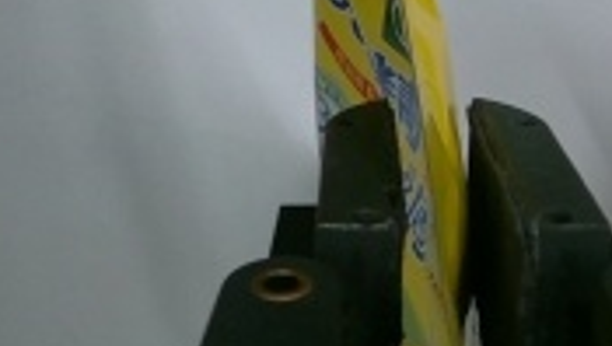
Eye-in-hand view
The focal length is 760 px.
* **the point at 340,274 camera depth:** 0.08 m
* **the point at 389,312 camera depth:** 0.08 m
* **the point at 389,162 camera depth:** 0.09 m
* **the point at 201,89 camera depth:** 0.30 m
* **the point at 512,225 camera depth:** 0.08 m
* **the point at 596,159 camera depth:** 0.30 m
